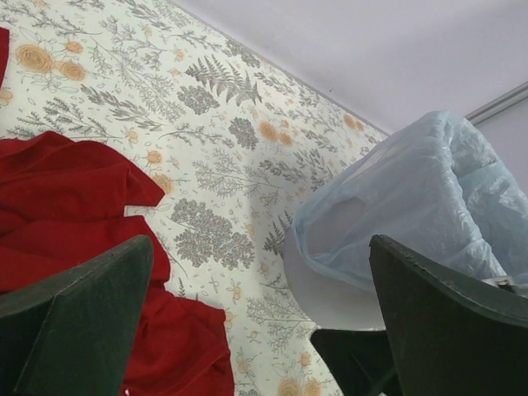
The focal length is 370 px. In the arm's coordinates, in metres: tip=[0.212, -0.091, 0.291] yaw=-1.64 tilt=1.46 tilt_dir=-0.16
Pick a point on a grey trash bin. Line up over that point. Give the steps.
Grey trash bin: at (323, 292)
Going straight down, the gripper lands at: (69, 339)
Offset right in the image ~ 0.267 m
Offset up in the image ~ 0.081 m
Image right, in the arm's axes = (cos(yaw), sin(yaw)) = (cos(-1.64), sin(-1.64)) = (-0.069, -0.998)
Image up, in the arm's axes = (-sin(yaw), cos(yaw)) = (0.998, -0.069)
Move = offset right * image right + offset up * image up = 0.267 * (-0.069, -0.998) + 0.081 * (0.998, -0.069) = (0.062, -0.272) m
Goal = tip + move = (0.212, -0.091) + (0.062, -0.272) = (0.274, -0.363) m
Length of the move = sqrt(0.062**2 + (-0.272)**2) = 0.279 m
Lined up already (within 0.02 m)? 0.279 >= 0.02, so no
